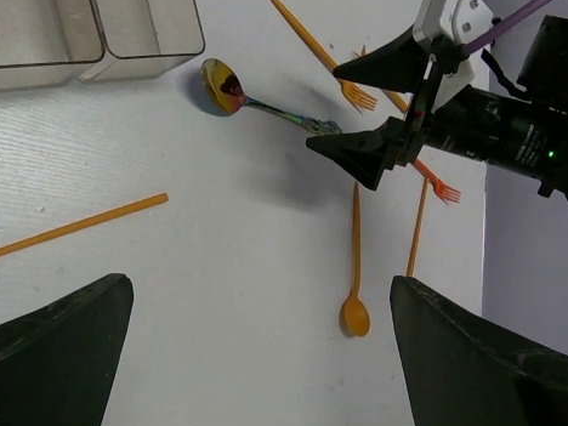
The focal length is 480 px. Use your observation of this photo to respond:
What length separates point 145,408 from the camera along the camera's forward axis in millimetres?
372

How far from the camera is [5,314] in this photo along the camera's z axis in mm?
310

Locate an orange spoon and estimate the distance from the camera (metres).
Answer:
[356,253], 0.552 metres

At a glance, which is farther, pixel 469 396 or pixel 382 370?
pixel 382 370

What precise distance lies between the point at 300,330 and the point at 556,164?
0.278 m

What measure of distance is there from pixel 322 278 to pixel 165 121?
0.235 metres

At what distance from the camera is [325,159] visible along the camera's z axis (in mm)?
528

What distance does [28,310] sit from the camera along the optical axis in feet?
1.049

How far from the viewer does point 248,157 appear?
456 millimetres

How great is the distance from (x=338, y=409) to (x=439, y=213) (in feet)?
1.041

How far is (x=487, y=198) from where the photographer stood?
855 millimetres

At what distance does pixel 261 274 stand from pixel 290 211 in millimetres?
74

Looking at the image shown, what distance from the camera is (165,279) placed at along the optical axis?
39.1 centimetres

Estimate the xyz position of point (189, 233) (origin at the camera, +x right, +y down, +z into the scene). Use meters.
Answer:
(-0.081, 0.018, 0.409)

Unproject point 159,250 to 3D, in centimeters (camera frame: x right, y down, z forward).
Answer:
(-10.2, 3.1, 38.8)

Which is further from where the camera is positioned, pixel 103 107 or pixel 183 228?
pixel 183 228

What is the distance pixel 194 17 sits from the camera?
354 mm

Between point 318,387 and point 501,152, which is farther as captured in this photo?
point 318,387
